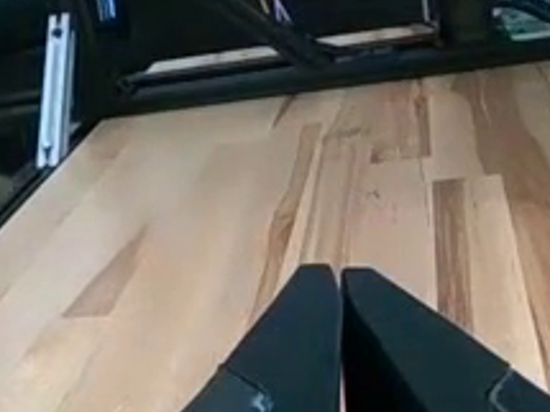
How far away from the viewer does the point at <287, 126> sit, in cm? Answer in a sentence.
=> The distance from the camera to the point at <287, 126> is 70.1 centimetres.
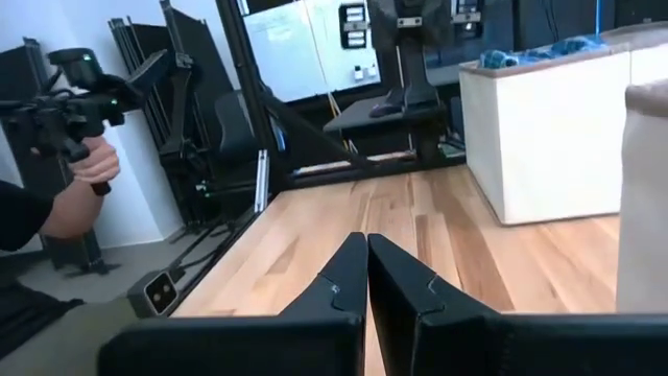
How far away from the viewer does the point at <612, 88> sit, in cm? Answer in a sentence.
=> The distance from the camera to the point at <612, 88> is 36.0 centimetres.
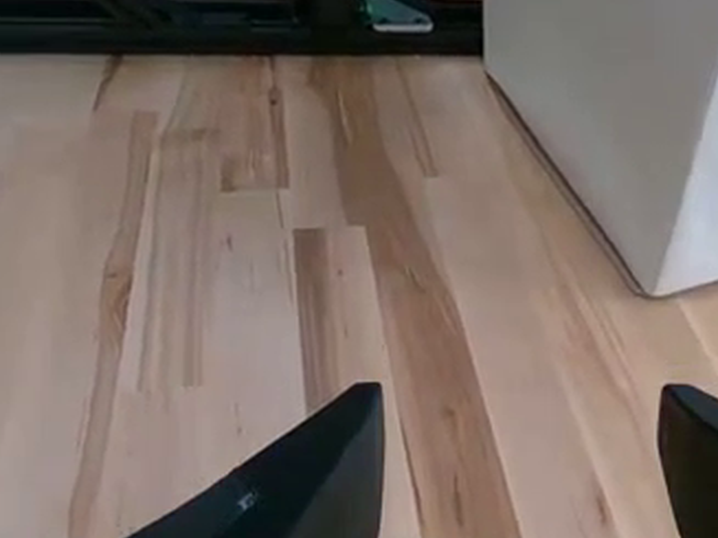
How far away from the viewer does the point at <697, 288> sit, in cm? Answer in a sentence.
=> The distance from the camera to the point at <697, 288> is 41.0 centimetres.
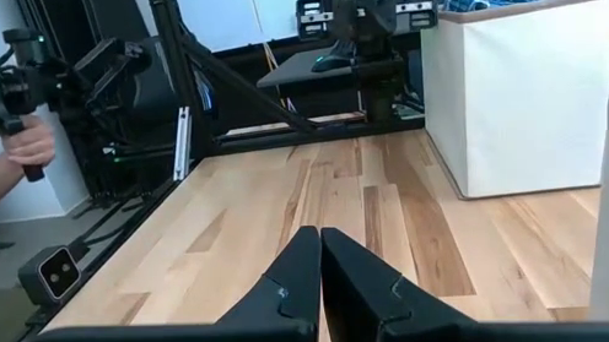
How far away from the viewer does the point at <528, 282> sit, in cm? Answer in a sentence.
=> The distance from the camera to the point at <528, 282> is 32.8 centimetres.
